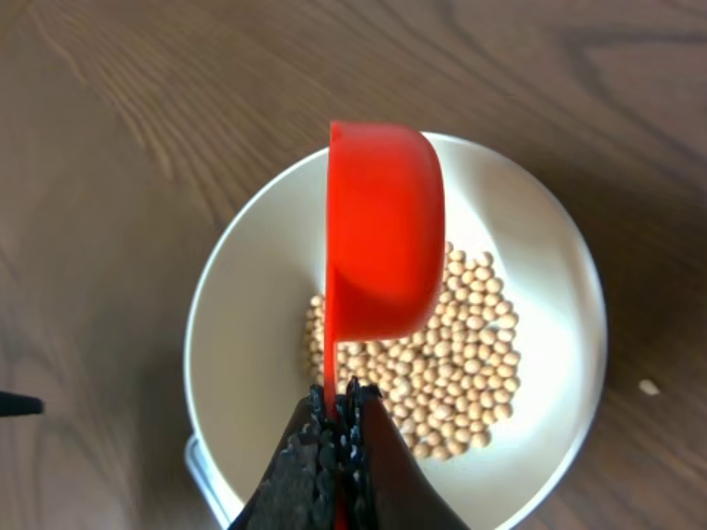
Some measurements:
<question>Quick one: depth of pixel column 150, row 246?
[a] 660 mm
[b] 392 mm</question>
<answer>[b] 392 mm</answer>
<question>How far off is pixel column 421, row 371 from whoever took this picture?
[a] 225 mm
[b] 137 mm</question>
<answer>[a] 225 mm</answer>
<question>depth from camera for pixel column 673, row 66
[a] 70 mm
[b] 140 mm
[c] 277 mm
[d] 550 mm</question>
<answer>[c] 277 mm</answer>
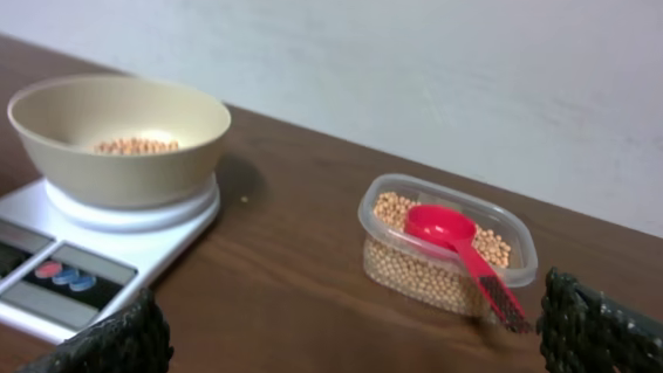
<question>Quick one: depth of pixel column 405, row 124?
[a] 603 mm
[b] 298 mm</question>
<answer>[a] 603 mm</answer>
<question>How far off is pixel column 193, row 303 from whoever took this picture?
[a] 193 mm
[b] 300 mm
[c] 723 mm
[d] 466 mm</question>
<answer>[b] 300 mm</answer>
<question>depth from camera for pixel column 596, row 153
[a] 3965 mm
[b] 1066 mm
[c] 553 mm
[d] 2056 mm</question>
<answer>[c] 553 mm</answer>
